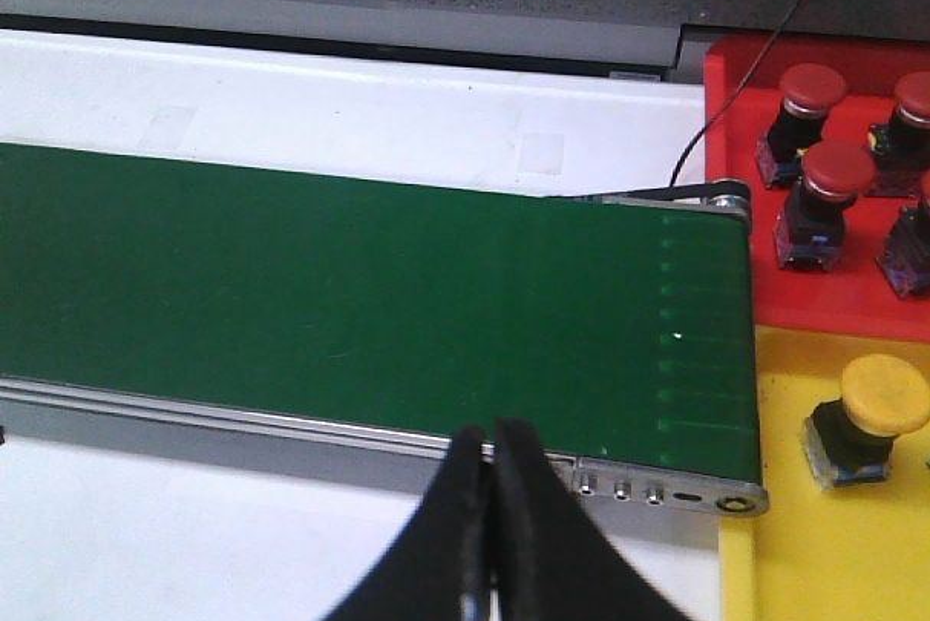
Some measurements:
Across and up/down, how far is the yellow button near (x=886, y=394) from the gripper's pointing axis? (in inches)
To center the yellow button near (x=886, y=394) on the tool axis, the gripper moves 6.6 in right and 3.6 in down.

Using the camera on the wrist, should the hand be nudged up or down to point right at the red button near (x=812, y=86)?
Up, in the image.

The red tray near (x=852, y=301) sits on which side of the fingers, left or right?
My answer: right.

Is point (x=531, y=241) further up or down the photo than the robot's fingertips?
In the photo, point (x=531, y=241) appears further up.

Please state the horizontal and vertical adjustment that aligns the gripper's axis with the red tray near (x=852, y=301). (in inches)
To center the red tray near (x=852, y=301) on the tool axis, the gripper moves 8.2 in right and 3.9 in down.

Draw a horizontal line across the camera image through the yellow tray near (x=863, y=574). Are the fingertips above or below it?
In the camera image, the fingertips are above the yellow tray near (x=863, y=574).

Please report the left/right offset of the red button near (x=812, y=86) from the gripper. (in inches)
Close to 7.3 in right.

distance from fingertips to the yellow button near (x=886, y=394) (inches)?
Close to 10.6 in.

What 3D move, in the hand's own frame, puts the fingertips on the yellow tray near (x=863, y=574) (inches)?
Travel 6.7 in right, 7.2 in down and 7.4 in forward.

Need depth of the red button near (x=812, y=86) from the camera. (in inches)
Close to 17.6 in.

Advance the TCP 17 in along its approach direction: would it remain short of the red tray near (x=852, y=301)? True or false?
False.

